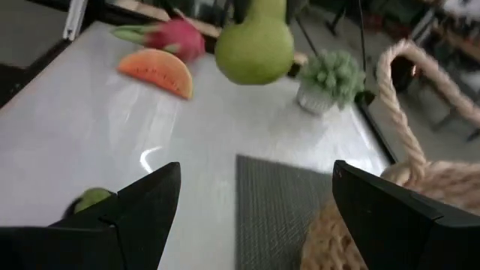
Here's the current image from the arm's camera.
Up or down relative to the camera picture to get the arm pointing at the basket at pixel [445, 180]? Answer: down
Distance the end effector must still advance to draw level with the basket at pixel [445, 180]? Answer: 0.09 m
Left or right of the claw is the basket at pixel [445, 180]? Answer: right
